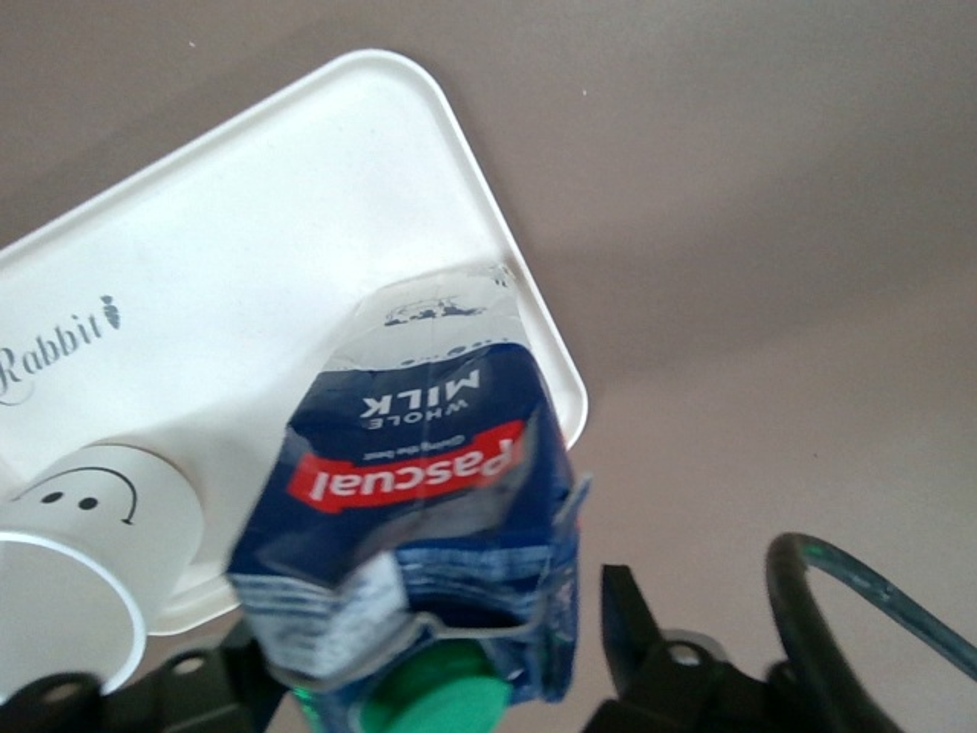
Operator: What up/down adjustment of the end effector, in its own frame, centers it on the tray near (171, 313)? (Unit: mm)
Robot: The up/down offset of the tray near (171, 313) from the tool axis, in gripper coordinates, is 72 millimeters up.
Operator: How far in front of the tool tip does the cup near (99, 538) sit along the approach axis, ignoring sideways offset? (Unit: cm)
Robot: For the fingertips to be even with the cup near (99, 538), the arm must advance 8.1 centimeters.
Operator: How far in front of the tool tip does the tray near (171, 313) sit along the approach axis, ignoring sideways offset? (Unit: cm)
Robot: For the fingertips to be even with the tray near (171, 313), the arm must advance 13.4 centimeters.
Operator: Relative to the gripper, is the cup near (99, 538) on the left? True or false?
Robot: true
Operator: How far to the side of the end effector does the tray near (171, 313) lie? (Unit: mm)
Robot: Measured left/right from the fingertips, the tray near (171, 313) sits 144 millimeters to the left.
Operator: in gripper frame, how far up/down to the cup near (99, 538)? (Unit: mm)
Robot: The gripper's vertical error to the cup near (99, 538), expressed in its own frame, is 21 millimeters down.
